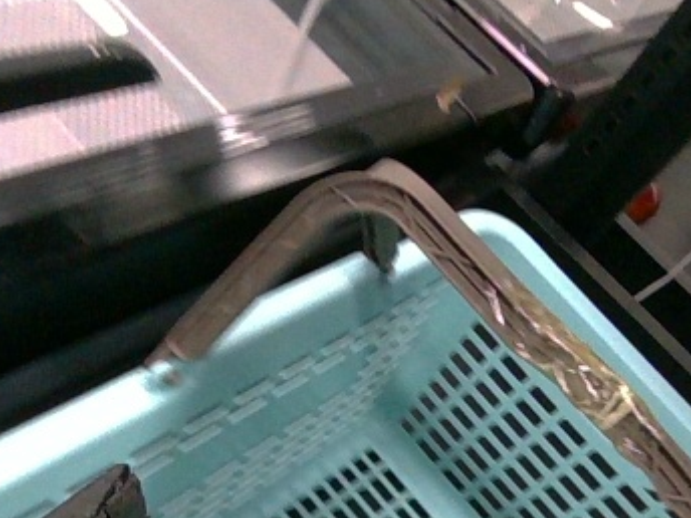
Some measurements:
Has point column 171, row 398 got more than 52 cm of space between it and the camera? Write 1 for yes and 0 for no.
0
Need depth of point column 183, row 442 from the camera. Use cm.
37 cm
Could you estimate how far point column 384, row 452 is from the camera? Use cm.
59 cm
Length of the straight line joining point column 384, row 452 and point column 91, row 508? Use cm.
52 cm
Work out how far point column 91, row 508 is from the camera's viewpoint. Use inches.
3 in
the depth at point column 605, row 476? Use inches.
20 in
